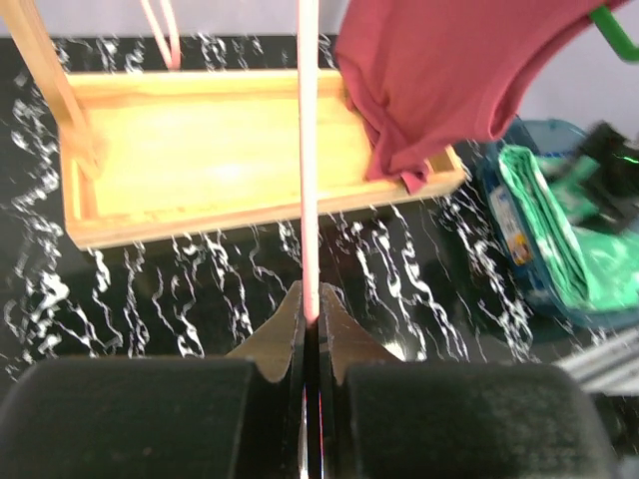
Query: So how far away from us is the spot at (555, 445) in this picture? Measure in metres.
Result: 0.029
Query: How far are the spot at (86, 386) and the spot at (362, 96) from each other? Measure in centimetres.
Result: 67.6
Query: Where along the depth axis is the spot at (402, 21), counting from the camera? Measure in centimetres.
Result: 52.4
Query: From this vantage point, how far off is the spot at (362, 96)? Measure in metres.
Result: 0.650
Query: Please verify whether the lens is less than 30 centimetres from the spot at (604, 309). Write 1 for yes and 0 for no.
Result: 0
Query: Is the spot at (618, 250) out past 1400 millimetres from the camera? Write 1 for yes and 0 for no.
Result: 0
